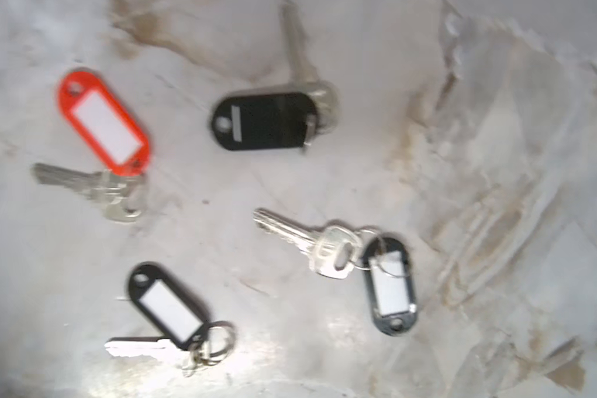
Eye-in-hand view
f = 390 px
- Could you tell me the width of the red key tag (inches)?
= 0.9
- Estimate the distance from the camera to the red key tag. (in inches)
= 6.9
